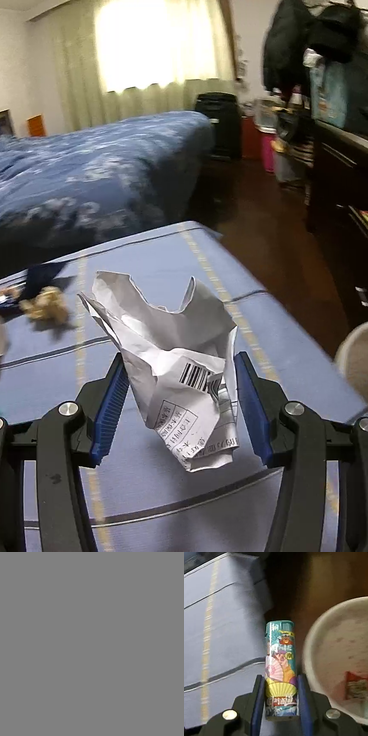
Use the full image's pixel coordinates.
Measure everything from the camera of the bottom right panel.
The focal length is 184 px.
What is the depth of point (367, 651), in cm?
39.0
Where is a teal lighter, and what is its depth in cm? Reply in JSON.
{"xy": [281, 668], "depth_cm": 12.6}
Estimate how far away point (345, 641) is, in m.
0.358
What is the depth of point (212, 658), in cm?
19.1
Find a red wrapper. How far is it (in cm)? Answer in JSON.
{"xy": [362, 686], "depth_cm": 41.1}
